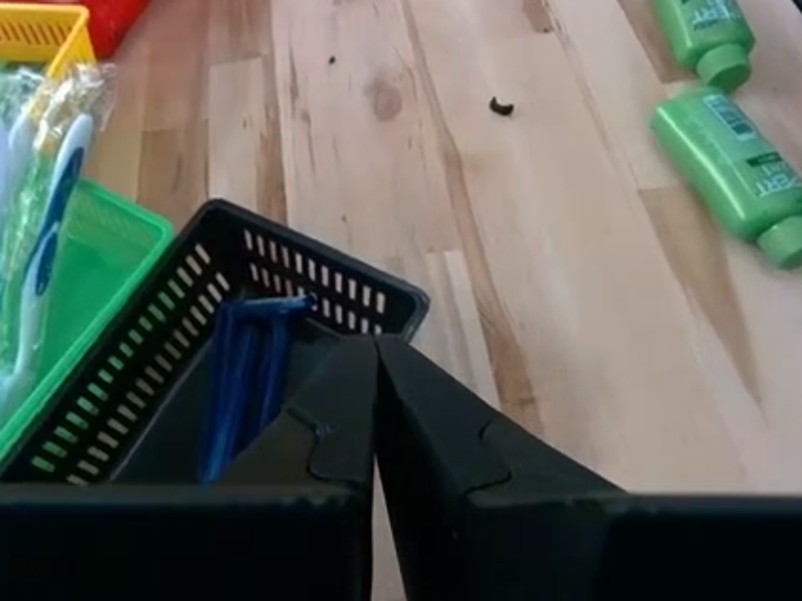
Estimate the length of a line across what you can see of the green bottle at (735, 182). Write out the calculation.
Real size ≈ 3.8 cm
Edges: (710, 205), (774, 150)
Size in the image = √((774 - 710)² + (205 - 150)²) = 84 px
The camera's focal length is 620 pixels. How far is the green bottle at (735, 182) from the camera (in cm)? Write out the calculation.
Depth = focal length · real size / size in the image = 620 · 3.8 / 84 = 28.0 cm
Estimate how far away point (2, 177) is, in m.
0.27
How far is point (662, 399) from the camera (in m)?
0.27
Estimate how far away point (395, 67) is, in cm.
39.3
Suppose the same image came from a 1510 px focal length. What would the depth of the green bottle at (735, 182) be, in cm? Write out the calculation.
Depth = focal length · real size / size in the image = 1510 · 3.8 / 84 = 68.3 cm
